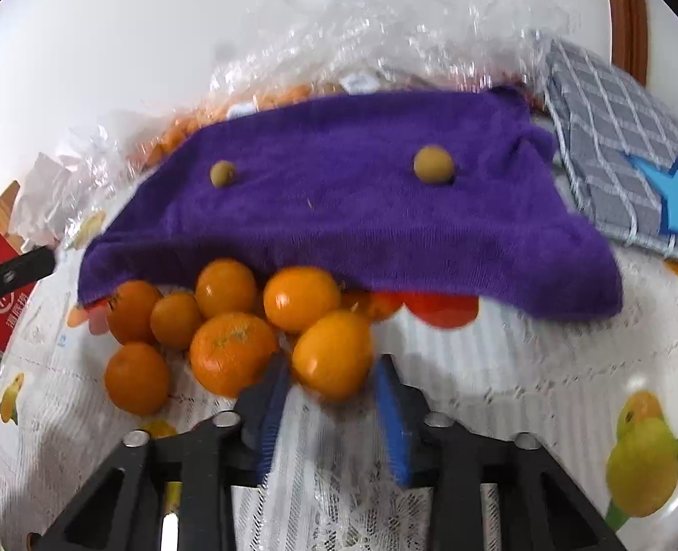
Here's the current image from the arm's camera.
Operator: So how far away from us is the point at column 118, row 359 in this picture (cm)? Leave out the unit.
Robot: 12.4
Operator: Depth ordering question: the point at column 204, row 184 in front of the point at column 423, row 252 relative to the camera? (Y/N)
Robot: N
Operator: Depth of the point at column 370, row 136 from the viewer (cm)? Leave out the unit.
Robot: 25.9
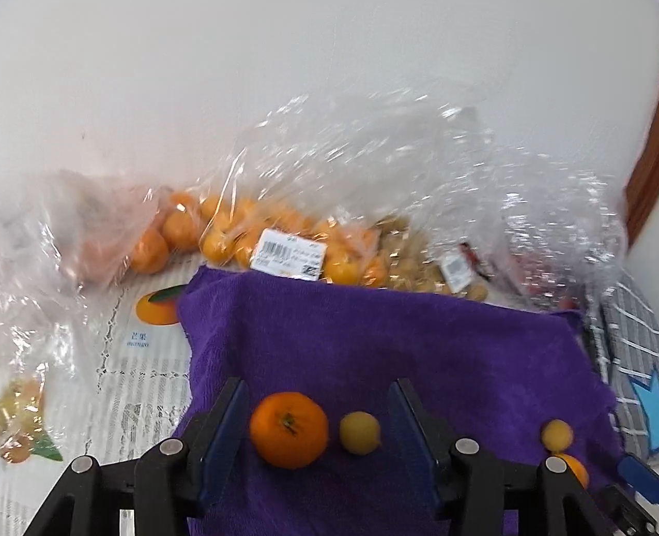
Operator: So how far away from us is the point at column 317, row 383 in this picture (cm)? Leave out the unit.
Robot: 19.7
Operator: Depth ordering question: the point at column 543, row 279 in front of the point at column 212, row 520 relative to the camera? (Y/N)
Robot: N
Operator: Depth of the point at column 144, row 430 from the viewer (cm)? Leave out the unit.
Robot: 15.0
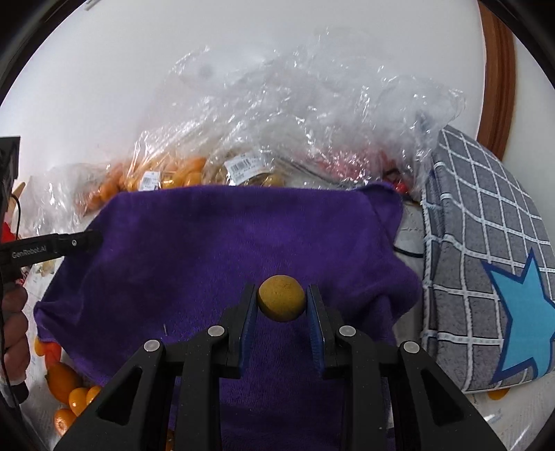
Operator: So how far away from us is the point at column 236, row 73 in this picture (cm)? Leave out the unit.
Robot: 25.0
Operator: Depth ordering question: the point at column 343, row 302 in front of the point at column 259, row 174 relative to the camera? (Y/N)
Robot: Y
Operator: Depth of the point at column 181, row 72 from the viewer (cm)? Leave out the unit.
Robot: 22.6
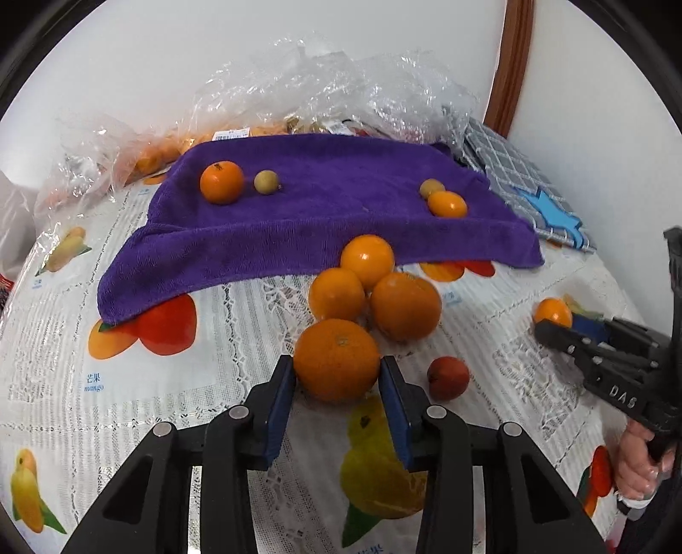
Operator: So how far away from us is the point at column 480, row 246 in this picture (cm)? Leave out the unit.
Robot: 19.8
Operator: Depth ordering question: the point at column 439, row 443 in front of the point at column 507, row 201 relative to the camera? (Y/N)
Robot: Y
Operator: Depth of the point at column 526, row 177 from the viewer (cm)? Leave out the unit.
Robot: 34.8
